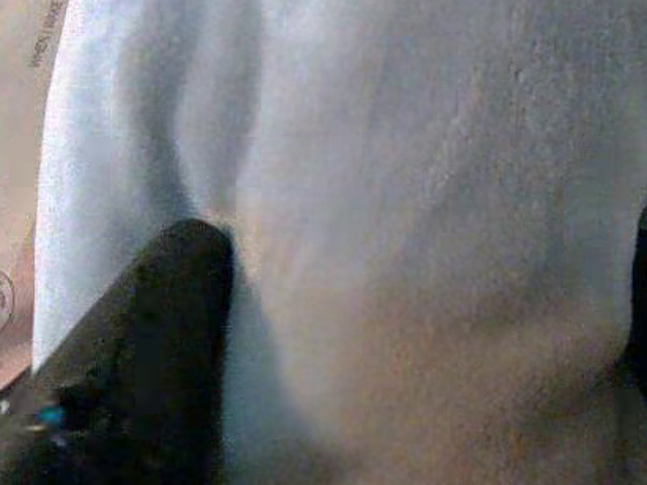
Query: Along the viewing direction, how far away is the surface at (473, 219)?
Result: Approximately 0.071 metres.
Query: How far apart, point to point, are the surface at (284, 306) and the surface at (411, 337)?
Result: Approximately 0.017 metres.
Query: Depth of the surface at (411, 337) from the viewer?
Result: Approximately 0.073 metres.
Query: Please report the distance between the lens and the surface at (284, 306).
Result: Approximately 0.081 metres.
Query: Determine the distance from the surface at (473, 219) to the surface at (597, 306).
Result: Approximately 0.019 metres.
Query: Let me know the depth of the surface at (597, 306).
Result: Approximately 0.075 metres.
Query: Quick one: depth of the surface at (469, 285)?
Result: Approximately 0.071 metres.
